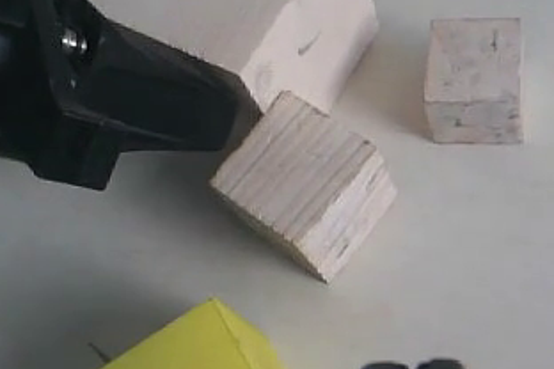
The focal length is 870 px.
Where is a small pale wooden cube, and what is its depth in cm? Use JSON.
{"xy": [473, 84], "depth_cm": 35.3}
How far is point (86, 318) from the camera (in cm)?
38.7
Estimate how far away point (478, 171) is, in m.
0.381
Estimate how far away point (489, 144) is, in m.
0.385
